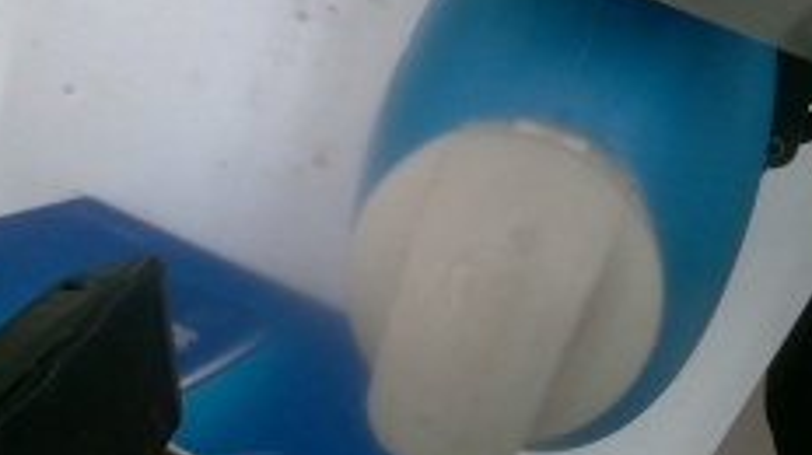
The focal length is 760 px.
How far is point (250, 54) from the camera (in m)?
0.41
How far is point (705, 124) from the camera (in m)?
0.07
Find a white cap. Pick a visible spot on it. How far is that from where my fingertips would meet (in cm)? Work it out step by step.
Where the fingertips would meet: pixel (503, 285), depth ~ 11.4 cm
White cap: pixel (505, 295), depth ~ 5.6 cm
Ahead = object depth - fingertip depth = 5.6 - 11.4 = -5.8 cm
Right of the fingertips ~ -0.5 cm
Down from the fingertips ~ -0.3 cm
Distance = sqrt(ahead**2 + right**2 + down**2) = sqrt((-5.8)**2 + (-0.5)**2 + (-0.3)**2) = 5.8 cm
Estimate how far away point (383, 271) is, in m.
0.06
